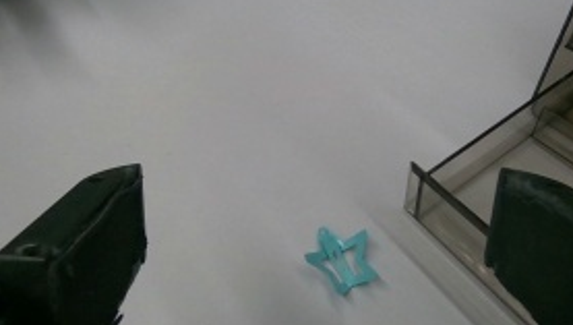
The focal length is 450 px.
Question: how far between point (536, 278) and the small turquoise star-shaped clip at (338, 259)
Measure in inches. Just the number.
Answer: 4

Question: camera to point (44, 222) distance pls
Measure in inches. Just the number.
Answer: 3

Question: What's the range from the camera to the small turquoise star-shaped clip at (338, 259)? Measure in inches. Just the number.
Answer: 7

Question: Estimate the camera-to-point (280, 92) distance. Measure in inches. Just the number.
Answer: 9

